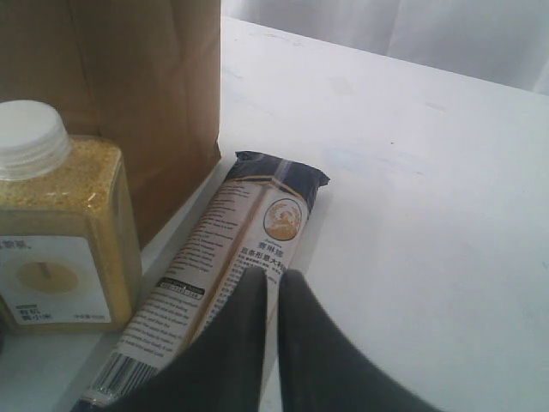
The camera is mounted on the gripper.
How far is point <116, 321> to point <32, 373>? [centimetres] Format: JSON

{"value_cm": 5.9}

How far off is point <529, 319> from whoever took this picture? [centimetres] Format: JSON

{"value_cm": 34.0}

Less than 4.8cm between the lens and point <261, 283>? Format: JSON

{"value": false}

